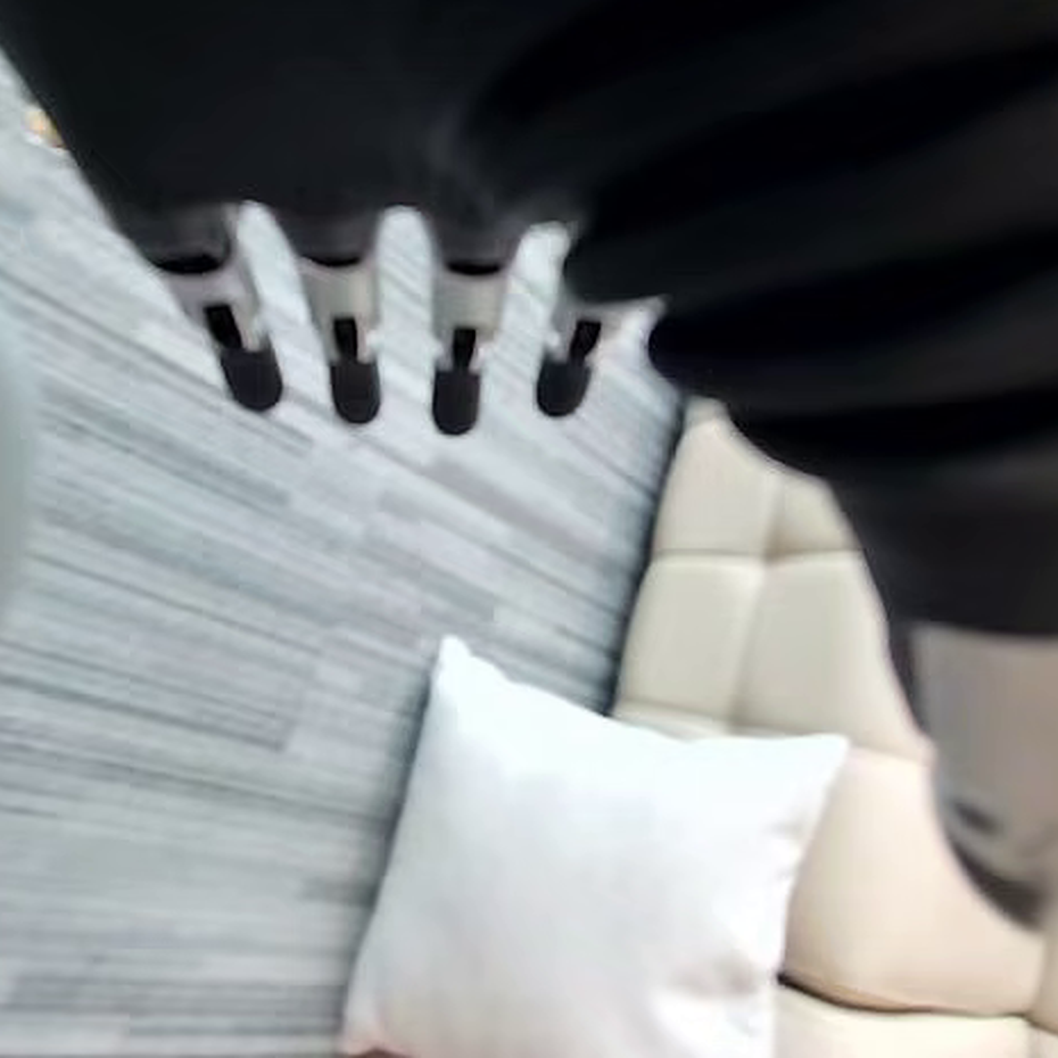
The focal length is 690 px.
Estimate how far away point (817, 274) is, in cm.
9.5
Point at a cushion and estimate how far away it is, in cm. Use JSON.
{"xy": [585, 888], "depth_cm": 54.5}
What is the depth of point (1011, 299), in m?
0.086
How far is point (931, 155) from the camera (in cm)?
8.1
